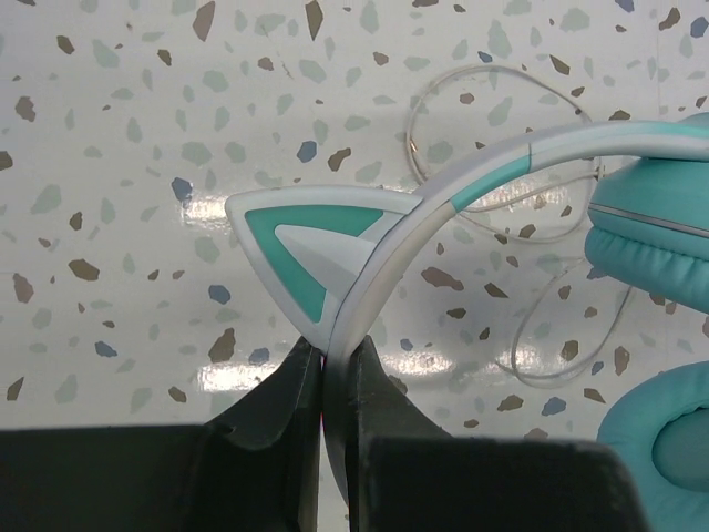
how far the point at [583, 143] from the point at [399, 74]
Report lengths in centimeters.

21.5 cm.

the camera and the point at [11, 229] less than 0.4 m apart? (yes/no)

Yes.

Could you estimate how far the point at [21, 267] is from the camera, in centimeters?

28.9 cm.

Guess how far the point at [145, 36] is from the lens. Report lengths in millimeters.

288 mm.

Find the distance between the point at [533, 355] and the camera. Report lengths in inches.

12.1 in.

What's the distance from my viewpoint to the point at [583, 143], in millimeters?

111 mm.

